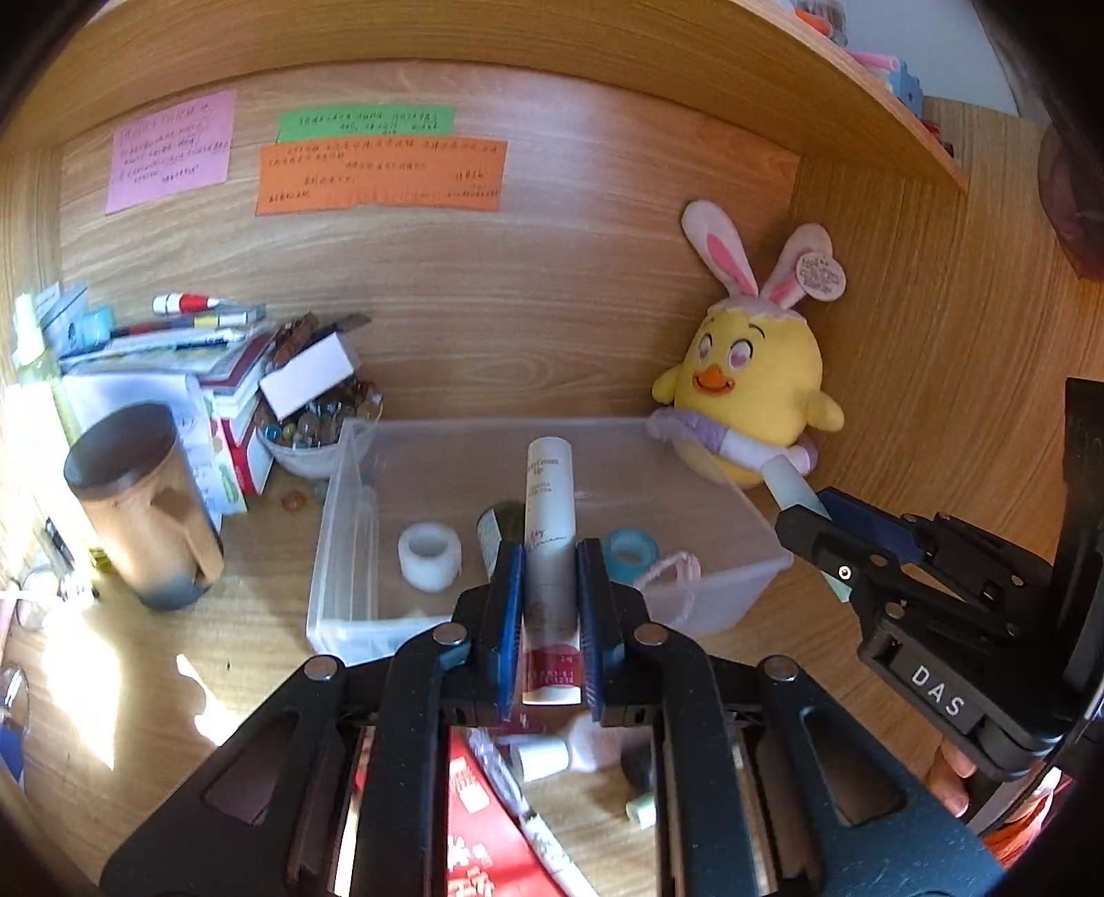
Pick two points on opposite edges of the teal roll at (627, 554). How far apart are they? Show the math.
True span ≈ 3.6 cm
Endpoints: (608, 535), (644, 572)
Span in the image = √((644 − 608)² + (572 − 535)²) = 52 px
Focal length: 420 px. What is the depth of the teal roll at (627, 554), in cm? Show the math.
Depth = focal length × true span ÷ span in the image = 420 × 3.6 ÷ 52 = 29.1 cm
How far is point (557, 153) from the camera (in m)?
0.298
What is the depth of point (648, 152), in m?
0.312
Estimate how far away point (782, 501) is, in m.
0.157
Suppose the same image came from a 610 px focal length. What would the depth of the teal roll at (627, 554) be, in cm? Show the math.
Depth = focal length × true span ÷ span in the image = 610 × 3.6 ÷ 52 = 42.2 cm
